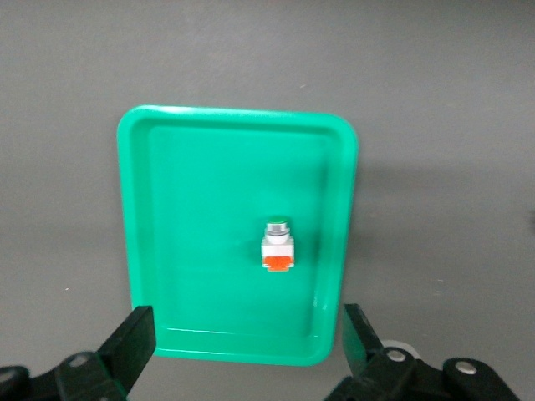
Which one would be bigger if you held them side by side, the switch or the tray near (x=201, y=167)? The tray.
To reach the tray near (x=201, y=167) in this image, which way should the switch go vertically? Up.
